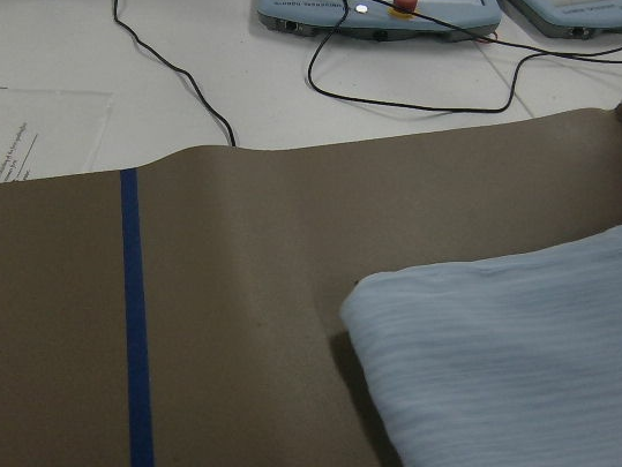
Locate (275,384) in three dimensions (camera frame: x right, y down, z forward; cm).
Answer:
(-1.7, 7.4, 25.9)

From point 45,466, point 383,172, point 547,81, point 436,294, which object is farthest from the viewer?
point 547,81

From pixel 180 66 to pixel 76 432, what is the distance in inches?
18.44

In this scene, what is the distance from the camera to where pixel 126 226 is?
0.318m

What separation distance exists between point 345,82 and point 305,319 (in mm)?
394

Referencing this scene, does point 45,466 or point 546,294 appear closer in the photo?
point 45,466

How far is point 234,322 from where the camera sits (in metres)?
0.280

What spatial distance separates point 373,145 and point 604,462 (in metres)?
0.232

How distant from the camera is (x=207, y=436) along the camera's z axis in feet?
0.791

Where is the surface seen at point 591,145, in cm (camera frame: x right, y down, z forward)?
(20.2, -6.3, 39.0)

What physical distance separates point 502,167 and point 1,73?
52.9 centimetres

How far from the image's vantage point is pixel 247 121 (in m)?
0.557

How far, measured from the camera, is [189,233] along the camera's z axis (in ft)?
1.040

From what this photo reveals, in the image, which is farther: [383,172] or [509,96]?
[509,96]

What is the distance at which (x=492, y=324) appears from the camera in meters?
0.289

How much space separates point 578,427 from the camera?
255 millimetres

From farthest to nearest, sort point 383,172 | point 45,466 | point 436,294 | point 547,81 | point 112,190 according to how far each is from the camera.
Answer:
point 547,81 → point 383,172 → point 112,190 → point 436,294 → point 45,466

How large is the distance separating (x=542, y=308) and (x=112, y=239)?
0.811 ft

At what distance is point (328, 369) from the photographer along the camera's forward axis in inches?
10.48

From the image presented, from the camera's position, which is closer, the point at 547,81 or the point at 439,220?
the point at 439,220

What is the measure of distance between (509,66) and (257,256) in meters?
0.485

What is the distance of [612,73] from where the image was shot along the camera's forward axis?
655 mm

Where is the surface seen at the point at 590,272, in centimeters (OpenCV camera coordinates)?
(16.4, 2.3, 31.6)
